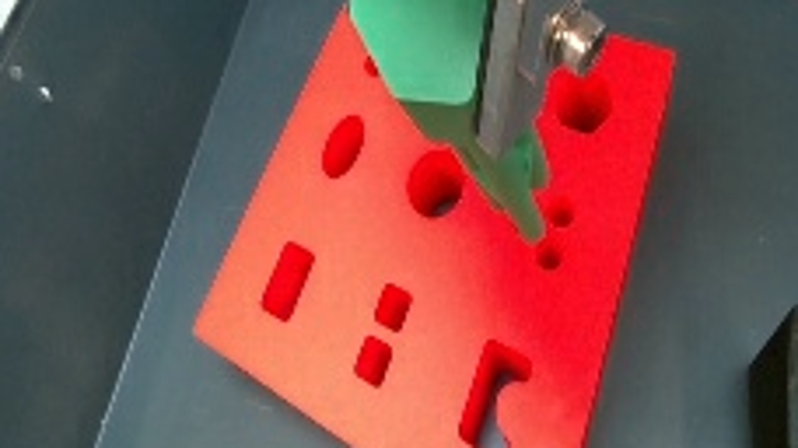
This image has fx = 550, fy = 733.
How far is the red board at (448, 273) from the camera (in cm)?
33.2
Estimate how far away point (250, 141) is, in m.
0.456
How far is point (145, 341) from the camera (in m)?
0.410
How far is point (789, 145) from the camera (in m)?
0.335
